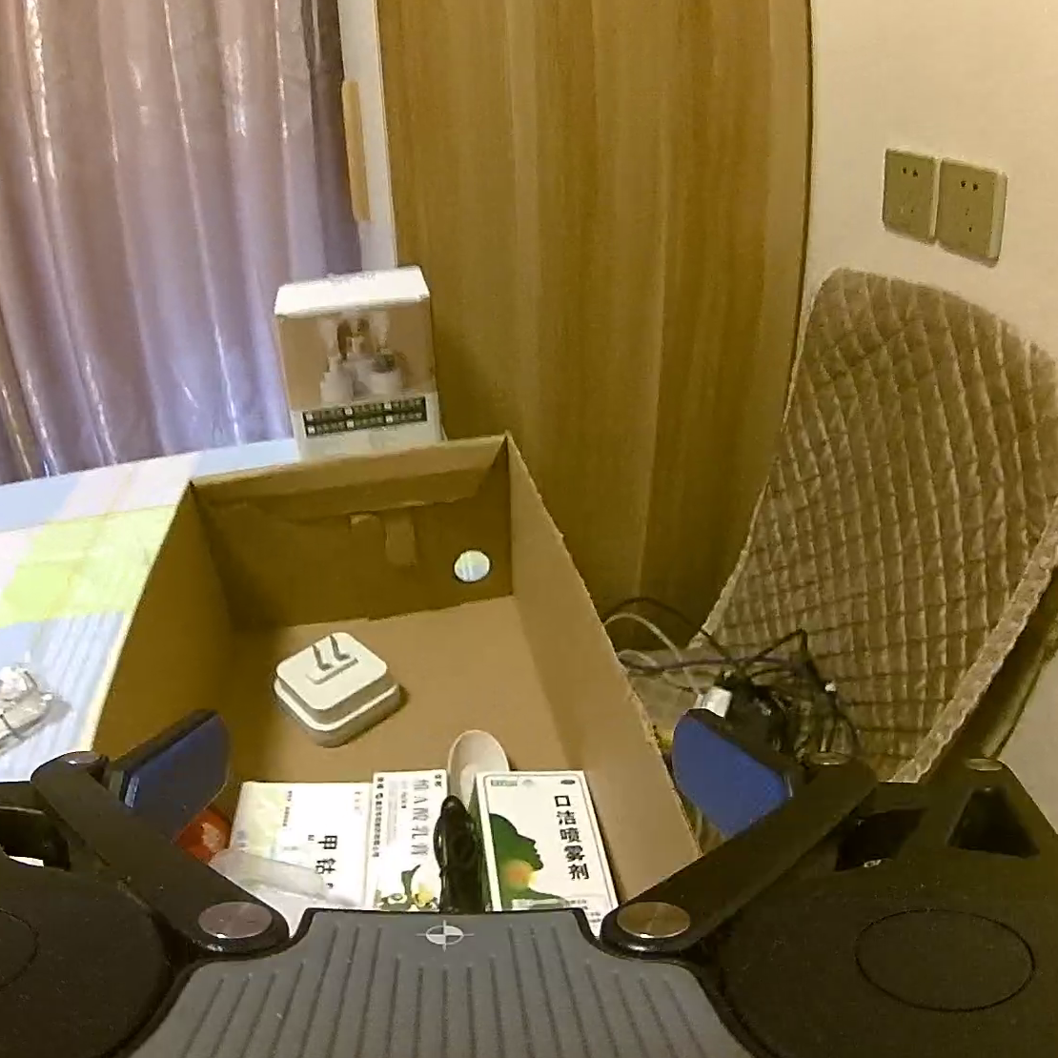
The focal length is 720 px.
Let's figure out how wide the white plug adapter at pixel (336, 696) is. Measure in m. Digits only.
Answer:
0.066
Which is nearer to us in this shot, the open brown cardboard box at pixel (546, 543) or the quilted beige chair at pixel (913, 496)?
Answer:
open brown cardboard box
How far apart, point to point, are the open brown cardboard box at pixel (546, 543) and the white plug adapter at pixel (336, 696) (m)? Digits only.
Answer:
0.153
